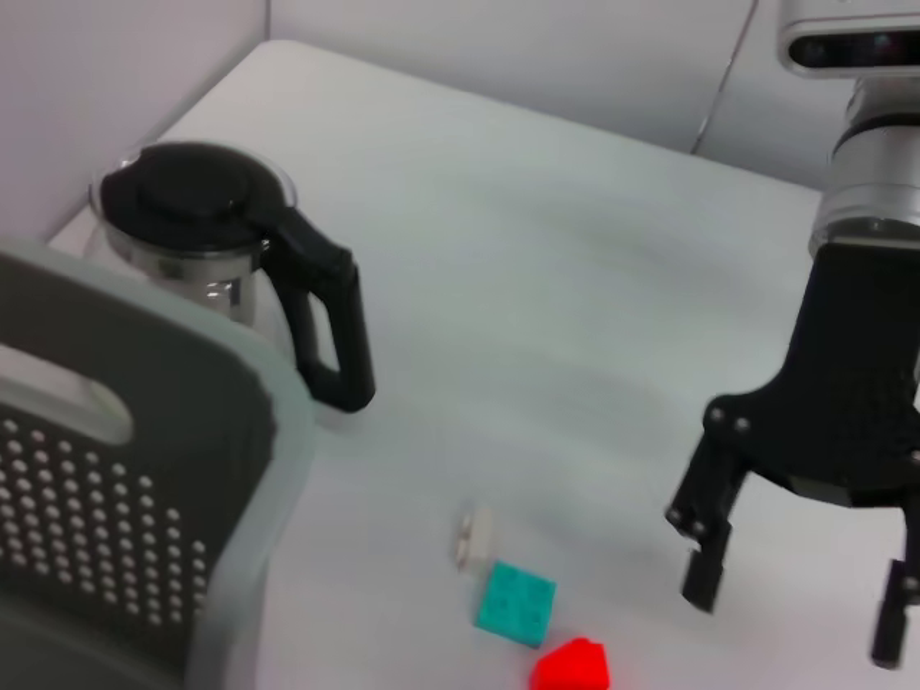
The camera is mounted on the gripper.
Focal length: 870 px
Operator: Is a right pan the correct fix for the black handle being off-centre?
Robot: no
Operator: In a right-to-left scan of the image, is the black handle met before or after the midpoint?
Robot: after
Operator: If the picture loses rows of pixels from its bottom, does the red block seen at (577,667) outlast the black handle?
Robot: no
